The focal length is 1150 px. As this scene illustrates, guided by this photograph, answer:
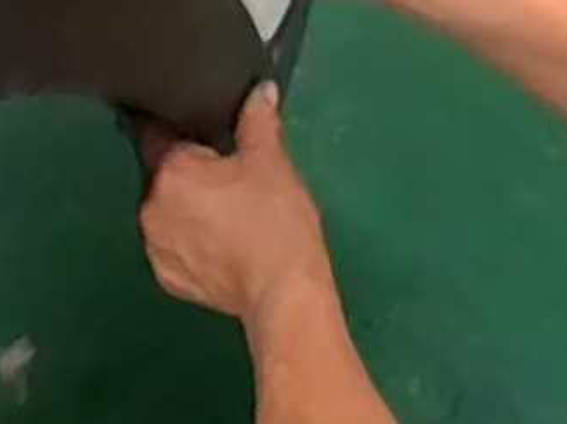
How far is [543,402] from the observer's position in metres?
1.57

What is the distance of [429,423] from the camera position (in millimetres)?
1615

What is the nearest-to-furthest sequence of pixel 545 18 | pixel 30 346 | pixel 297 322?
pixel 545 18, pixel 297 322, pixel 30 346

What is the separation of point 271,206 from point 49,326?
1203 mm

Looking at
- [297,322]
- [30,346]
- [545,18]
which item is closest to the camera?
[545,18]

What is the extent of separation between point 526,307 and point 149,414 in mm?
556

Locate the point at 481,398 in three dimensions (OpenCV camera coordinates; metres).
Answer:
(0.278, 0.263, 1.594)

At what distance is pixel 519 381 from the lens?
5.194ft

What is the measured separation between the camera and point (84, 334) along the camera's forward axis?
1.68 m

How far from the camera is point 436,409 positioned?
161.3cm

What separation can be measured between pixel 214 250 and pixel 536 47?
0.938ft

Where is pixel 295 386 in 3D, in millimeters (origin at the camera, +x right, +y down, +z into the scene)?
(5, 77, 501)

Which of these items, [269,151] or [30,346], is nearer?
[269,151]

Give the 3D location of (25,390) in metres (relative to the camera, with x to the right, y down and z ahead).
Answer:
(-0.372, 0.257, 1.662)

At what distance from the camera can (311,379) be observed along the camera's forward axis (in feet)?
1.64

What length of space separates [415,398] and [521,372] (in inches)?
6.24

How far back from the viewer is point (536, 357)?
1585 millimetres

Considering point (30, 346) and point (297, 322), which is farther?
point (30, 346)

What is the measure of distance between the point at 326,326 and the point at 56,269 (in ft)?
4.04

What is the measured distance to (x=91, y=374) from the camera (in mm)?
1646

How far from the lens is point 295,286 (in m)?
0.55

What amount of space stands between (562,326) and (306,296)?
1.12 m
